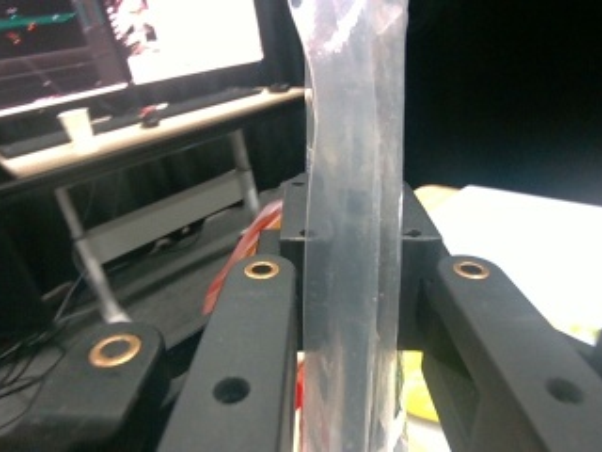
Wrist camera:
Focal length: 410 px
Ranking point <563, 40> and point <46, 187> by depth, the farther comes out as point <46, 187>.
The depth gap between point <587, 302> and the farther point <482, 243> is 5.1 in.
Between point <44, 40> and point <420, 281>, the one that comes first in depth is point <420, 281>.
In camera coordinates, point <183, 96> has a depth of 68.3 in.
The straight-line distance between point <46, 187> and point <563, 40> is 43.7 in.
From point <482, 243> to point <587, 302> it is 5.9 in.
